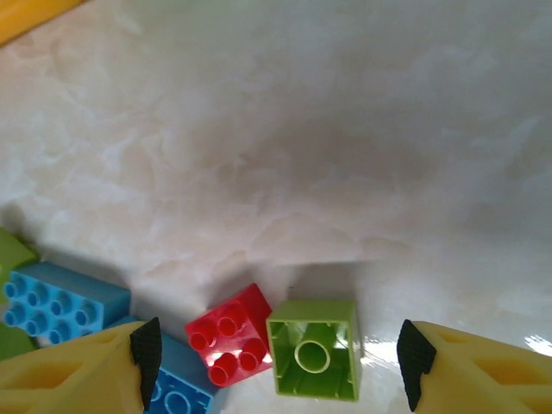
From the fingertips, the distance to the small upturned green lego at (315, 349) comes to 5.0cm.
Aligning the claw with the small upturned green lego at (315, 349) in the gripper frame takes 1.5cm to the right and 3.8cm down.
